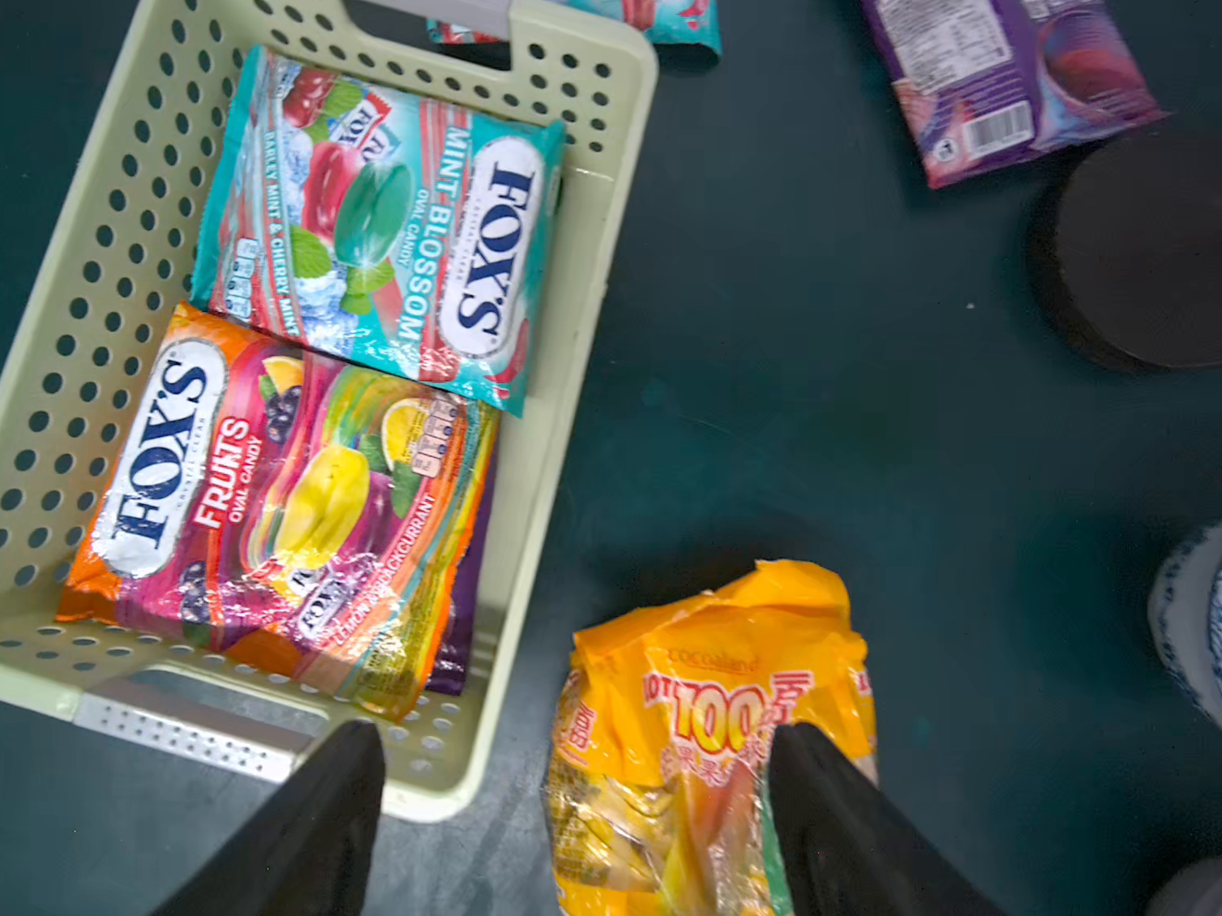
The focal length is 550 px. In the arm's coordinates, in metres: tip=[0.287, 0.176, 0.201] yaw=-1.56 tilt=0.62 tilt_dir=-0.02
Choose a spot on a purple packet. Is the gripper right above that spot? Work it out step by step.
Purple packet: at (1011, 63)
Going straight down, the gripper lands at: (559, 611)
Error right in the image ≈ 0.246 m
Error up in the image ≈ 0.279 m
Image right, in the arm's axes = (cos(yaw), sin(yaw)) = (cos(-1.56), sin(-1.56)) = (0.011, -1.000)
Image up, in the arm's axes = (-sin(yaw), cos(yaw)) = (1.000, 0.011)
Move = error right * image right + error up * image up = 0.246 * (0.011, -1.000) + 0.279 * (1.000, 0.011) = (0.282, -0.243) m
Goal = tip + move = (0.287, 0.176) + (0.282, -0.243) = (0.569, -0.067) m
Distance to move = sqrt(0.282^2 + (-0.243)^2) = 0.372 m
Lined up (within 0.02 m)? 0.372 >= 0.02, so no
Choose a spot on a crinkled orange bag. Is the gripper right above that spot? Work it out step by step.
Crinkled orange bag: at (692, 674)
Going straight down, the gripper lands at: (559, 611)
Error right in the image ≈ 0.056 m
Error up in the image ≈ -0.018 m
Image right, in the arm's axes = (cos(yaw), sin(yaw)) = (cos(-1.56), sin(-1.56)) = (0.011, -1.000)
Image up, in the arm's axes = (-sin(yaw), cos(yaw)) = (1.000, 0.011)
Move = error right * image right + error up * image up = 0.056 * (0.011, -1.000) + (-0.018) * (1.000, 0.011) = (-0.017, -0.056) m
Goal = tip + move = (0.287, 0.176) + (-0.017, -0.056) = (0.270, 0.120) m
Distance to move = sqrt((-0.017)^2 + (-0.056)^2) = 0.059 m
Lined up (within 0.02 m)? 0.059 >= 0.02, so no
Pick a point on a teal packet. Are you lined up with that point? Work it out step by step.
Teal packet: at (379, 219)
Going straight down, the gripper lands at: (559, 611)
Error right in the image ≈ -0.089 m
Error up in the image ≈ 0.175 m
Image right, in the arm's axes = (cos(yaw), sin(yaw)) = (cos(-1.56), sin(-1.56)) = (0.011, -1.000)
Image up, in the arm's axes = (-sin(yaw), cos(yaw)) = (1.000, 0.011)
Move = error right * image right + error up * image up = -0.089 * (0.011, -1.000) + 0.175 * (1.000, 0.011) = (0.174, 0.091) m
Goal = tip + move = (0.287, 0.176) + (0.174, 0.091) = (0.461, 0.267) m
Distance to move = sqrt(0.174^2 + 0.091^2) = 0.196 m
Lined up (within 0.02 m)? 0.196 >= 0.02, so no
